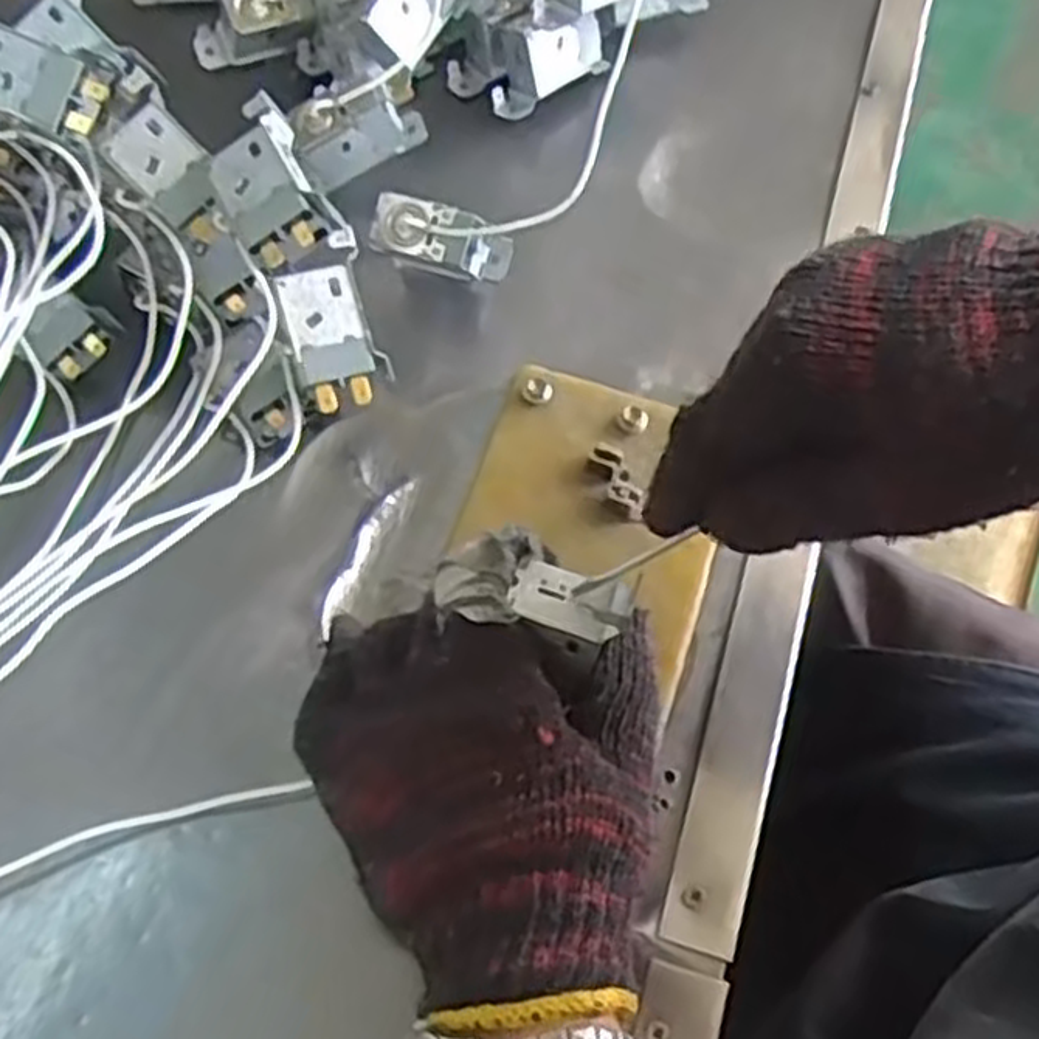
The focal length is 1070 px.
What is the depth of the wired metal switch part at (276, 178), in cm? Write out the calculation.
Edge pixels: (252, 99), (350, 260)
Actual span ≈ 7.4 cm
Apparent span = sqrt((350 - 252)^2 + (260 - 99)^2) = 188 px
Distance from the camera = focal length * actual span / apparent span = 1070 * 7.4 / 188 = 42.1 cm
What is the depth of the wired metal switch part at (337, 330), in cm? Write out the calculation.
Edge pixels: (315, 267), (356, 407)
Actual span ≈ 5.8 cm
Apparent span = sqrt((356 - 315)^2 + (407 - 267)^2) = 146 px
Distance from the camera = focal length * actual span / apparent span = 1070 * 5.8 / 146 = 42.5 cm
